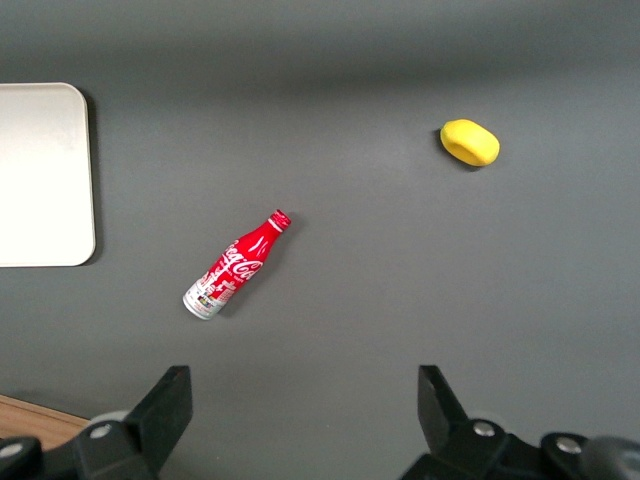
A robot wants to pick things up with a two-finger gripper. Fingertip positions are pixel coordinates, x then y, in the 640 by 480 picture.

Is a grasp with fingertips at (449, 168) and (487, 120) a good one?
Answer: Yes

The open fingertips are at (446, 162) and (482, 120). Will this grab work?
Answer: Yes

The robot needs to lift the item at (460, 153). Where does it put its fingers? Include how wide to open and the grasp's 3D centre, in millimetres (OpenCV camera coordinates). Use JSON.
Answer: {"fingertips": [[455, 164], [480, 123]], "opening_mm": 68, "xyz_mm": [206, -139, 552]}

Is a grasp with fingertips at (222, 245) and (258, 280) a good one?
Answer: Yes

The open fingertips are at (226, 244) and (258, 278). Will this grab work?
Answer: Yes

